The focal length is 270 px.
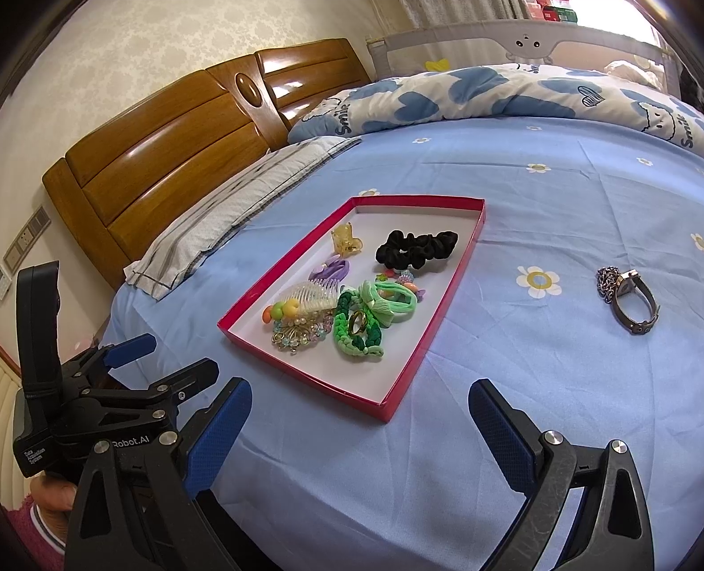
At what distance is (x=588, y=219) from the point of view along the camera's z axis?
0.820 ft

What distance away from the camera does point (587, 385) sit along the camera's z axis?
0.429ft

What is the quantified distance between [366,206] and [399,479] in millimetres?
382

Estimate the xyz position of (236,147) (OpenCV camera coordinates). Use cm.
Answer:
(-46.4, -56.0, 93.2)

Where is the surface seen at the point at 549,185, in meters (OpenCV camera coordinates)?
(0.308, -0.165, 0.329)

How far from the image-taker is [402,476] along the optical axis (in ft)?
0.450

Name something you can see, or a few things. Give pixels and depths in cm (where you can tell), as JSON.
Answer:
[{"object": "red shallow cardboard tray", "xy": [446, 300], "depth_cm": 21.6}, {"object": "dark strapped watch", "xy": [631, 302]}, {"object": "blue flowered bedsheet", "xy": [553, 211], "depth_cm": 28.5}]

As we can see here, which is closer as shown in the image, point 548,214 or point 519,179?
point 548,214

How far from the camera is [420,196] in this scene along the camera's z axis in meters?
0.368

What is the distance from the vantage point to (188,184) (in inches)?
32.25

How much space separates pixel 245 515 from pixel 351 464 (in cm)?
9.7

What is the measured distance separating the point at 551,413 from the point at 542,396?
0.016 m

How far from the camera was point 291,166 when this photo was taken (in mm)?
709

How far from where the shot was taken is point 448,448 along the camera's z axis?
0.142 m

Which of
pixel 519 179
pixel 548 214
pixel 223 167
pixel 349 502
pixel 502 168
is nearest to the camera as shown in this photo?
pixel 349 502

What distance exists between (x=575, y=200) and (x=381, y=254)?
302 mm

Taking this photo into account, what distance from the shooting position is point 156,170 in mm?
721

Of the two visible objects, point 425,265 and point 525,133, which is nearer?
point 425,265
